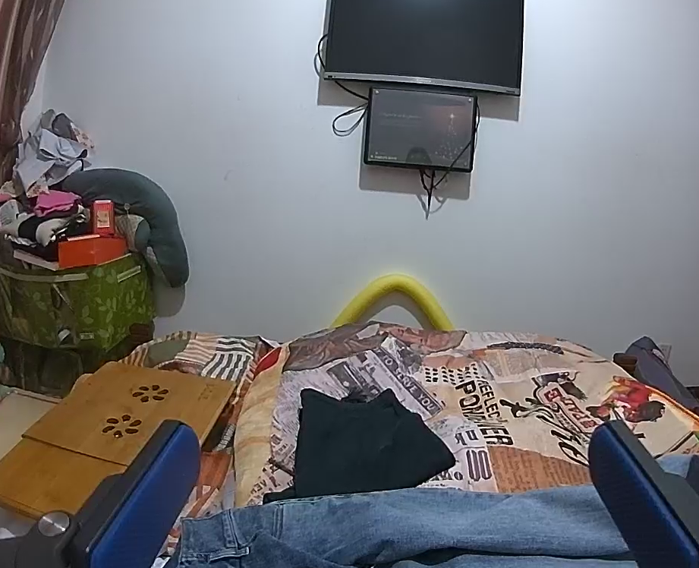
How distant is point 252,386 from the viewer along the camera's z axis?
0.942 m

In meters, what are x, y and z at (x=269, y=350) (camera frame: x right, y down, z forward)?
(-0.207, 0.170, 1.184)

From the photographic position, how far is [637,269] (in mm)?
1712

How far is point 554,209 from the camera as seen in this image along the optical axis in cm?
168.6

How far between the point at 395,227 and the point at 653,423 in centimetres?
121.6

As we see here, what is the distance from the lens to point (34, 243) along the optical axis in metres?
1.360

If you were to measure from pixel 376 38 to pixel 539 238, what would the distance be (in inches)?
38.94

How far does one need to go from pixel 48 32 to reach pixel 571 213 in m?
2.398

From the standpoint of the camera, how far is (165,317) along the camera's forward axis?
1.888m

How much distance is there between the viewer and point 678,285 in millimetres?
1712

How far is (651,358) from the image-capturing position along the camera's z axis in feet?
5.421

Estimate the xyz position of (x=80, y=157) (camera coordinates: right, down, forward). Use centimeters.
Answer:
(-112.0, -51.8, 164.4)

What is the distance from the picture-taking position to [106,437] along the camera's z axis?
0.712 meters

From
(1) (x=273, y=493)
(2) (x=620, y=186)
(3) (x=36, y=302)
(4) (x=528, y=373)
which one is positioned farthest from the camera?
(2) (x=620, y=186)

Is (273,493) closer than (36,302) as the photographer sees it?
Yes

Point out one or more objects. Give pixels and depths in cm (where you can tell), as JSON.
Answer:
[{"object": "quilt-covered bed", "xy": [545, 403]}, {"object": "wall-mounted TV", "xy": [425, 33], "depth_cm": 151.1}]

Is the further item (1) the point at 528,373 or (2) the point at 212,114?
(2) the point at 212,114

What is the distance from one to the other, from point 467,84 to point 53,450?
162.7 centimetres
